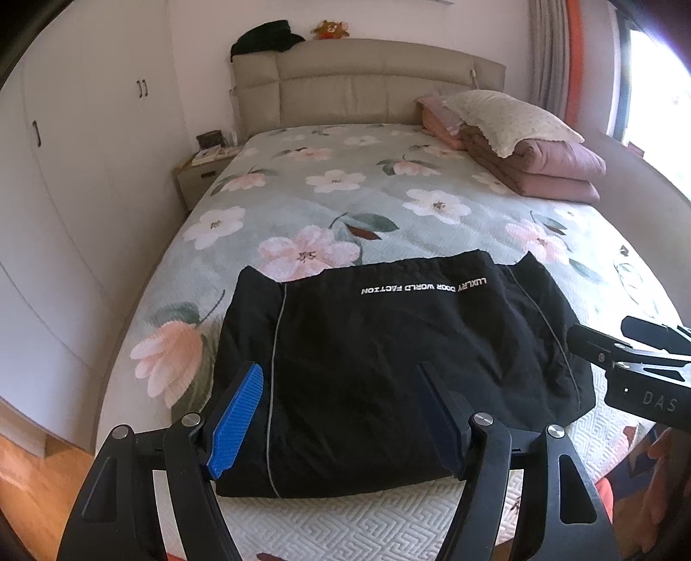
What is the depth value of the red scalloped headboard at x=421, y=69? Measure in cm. not visible
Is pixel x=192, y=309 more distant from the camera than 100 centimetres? no
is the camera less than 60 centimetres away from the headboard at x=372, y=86 no
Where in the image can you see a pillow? x=509, y=121
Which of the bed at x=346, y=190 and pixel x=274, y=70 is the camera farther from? pixel x=274, y=70
